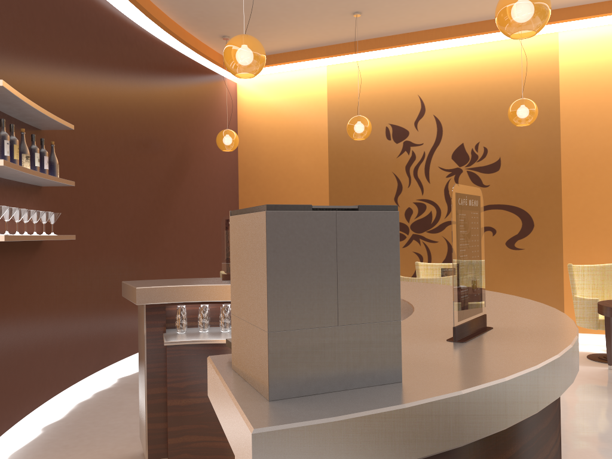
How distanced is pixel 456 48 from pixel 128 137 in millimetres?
4418

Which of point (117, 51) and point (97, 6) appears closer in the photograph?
point (97, 6)

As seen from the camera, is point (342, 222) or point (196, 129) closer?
point (342, 222)

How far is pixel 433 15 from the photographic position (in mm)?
6408

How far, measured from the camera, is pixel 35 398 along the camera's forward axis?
13.1 feet

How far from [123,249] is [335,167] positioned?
134 inches

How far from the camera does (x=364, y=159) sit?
7.62 m

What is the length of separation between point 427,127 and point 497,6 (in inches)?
169

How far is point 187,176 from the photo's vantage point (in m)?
7.07

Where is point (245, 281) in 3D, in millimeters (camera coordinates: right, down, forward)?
(-117, 101, 1033)

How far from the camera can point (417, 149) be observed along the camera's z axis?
7.33 meters

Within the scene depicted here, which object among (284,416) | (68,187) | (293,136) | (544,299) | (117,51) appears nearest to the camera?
(284,416)

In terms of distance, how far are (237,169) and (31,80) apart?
4.48 meters

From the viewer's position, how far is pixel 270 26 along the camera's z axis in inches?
262

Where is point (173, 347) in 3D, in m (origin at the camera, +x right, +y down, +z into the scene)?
(-0.72, 0.64, 2.87)

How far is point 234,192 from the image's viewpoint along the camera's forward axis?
8.27 meters

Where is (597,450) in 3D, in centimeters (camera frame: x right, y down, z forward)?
(182, 138, 331)

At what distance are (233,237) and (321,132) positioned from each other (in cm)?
692

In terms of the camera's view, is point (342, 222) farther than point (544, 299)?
No

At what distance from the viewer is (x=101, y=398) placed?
4572mm

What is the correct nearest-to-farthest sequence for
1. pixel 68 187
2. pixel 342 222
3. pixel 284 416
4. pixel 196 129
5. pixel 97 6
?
pixel 284 416
pixel 342 222
pixel 68 187
pixel 97 6
pixel 196 129

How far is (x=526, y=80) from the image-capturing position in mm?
6804

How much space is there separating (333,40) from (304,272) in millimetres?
6769
